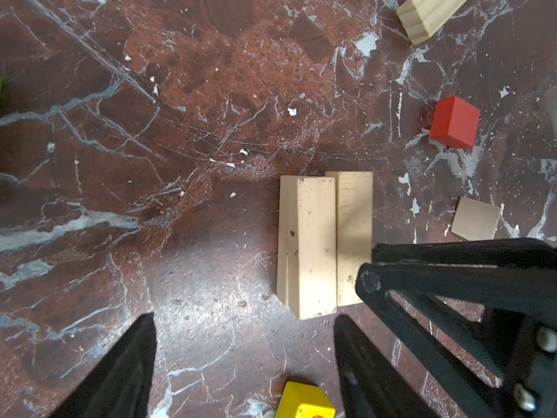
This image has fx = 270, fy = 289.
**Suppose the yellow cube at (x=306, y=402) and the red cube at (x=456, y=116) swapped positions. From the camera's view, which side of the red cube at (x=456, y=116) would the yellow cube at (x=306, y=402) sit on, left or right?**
Right

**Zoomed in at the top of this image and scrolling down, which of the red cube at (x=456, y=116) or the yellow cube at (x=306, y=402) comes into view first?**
The red cube

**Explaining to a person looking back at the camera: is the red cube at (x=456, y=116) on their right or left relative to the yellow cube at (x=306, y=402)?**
Left

